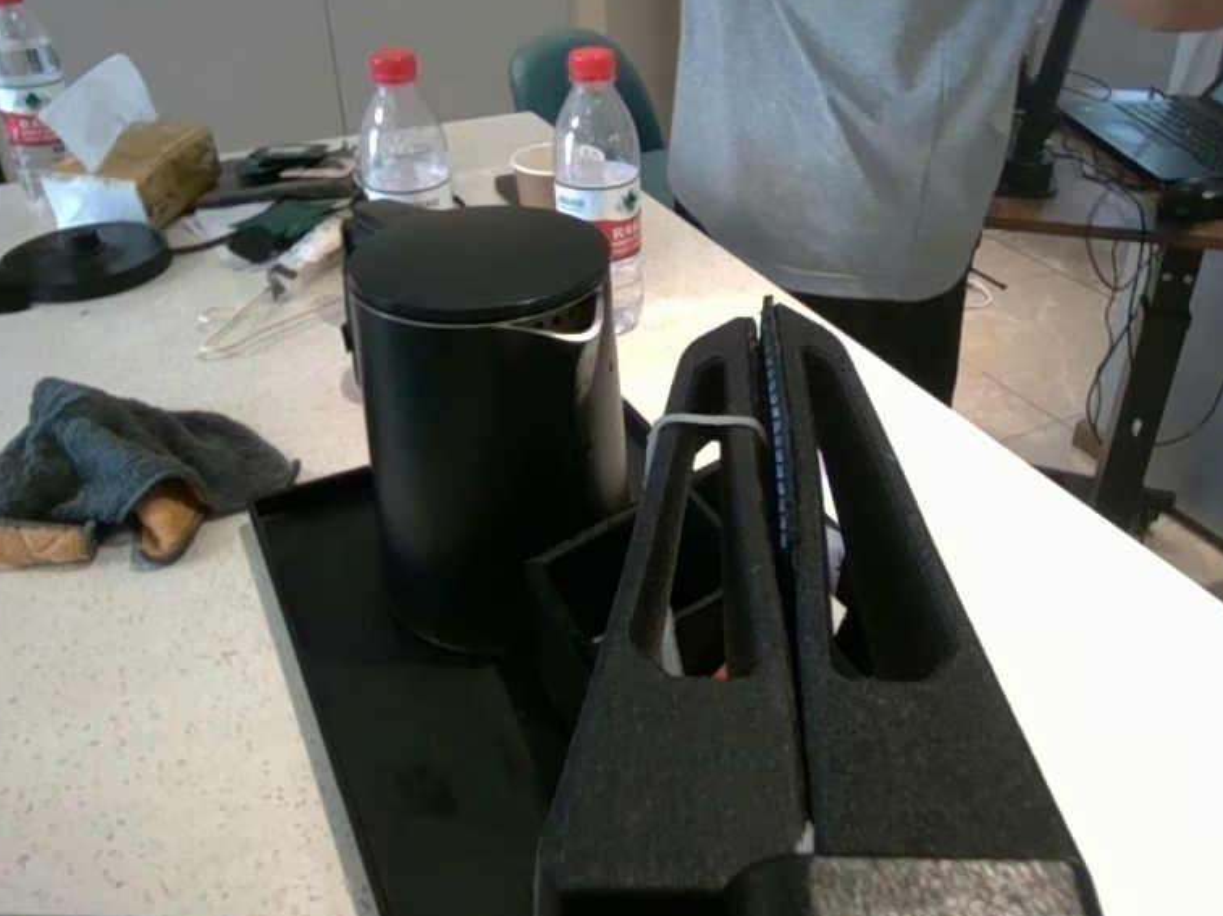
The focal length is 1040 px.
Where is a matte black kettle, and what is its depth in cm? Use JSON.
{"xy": [485, 417], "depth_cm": 45.1}
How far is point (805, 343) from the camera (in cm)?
11.9
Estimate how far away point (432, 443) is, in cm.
46.0
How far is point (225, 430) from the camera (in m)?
0.689
